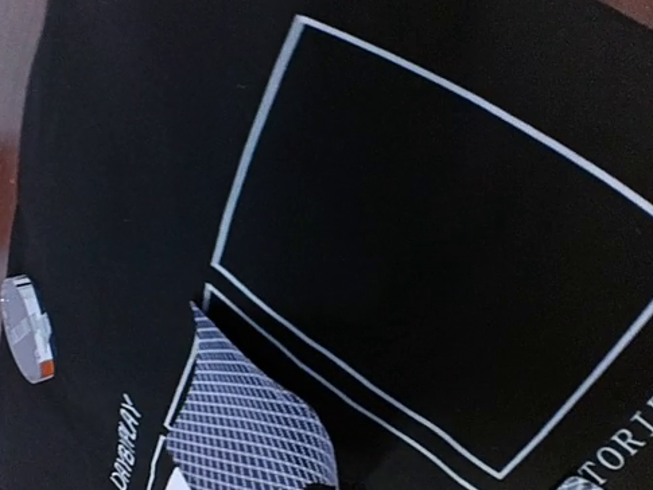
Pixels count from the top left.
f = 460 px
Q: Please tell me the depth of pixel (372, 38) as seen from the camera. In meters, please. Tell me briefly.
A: Relative to the camera, pixel (372, 38) sits at a depth of 0.094 m.
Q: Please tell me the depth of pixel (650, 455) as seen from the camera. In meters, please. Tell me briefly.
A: Relative to the camera, pixel (650, 455) sits at a depth of 0.075 m.
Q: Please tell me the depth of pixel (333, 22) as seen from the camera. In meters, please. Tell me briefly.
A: Relative to the camera, pixel (333, 22) sits at a depth of 0.098 m.
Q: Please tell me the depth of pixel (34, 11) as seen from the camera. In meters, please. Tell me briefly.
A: Relative to the camera, pixel (34, 11) sits at a depth of 0.198 m.
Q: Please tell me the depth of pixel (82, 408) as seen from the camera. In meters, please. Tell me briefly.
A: Relative to the camera, pixel (82, 408) sits at a depth of 0.195 m.
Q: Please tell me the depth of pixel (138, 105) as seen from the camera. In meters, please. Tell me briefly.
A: Relative to the camera, pixel (138, 105) sits at a depth of 0.135 m.
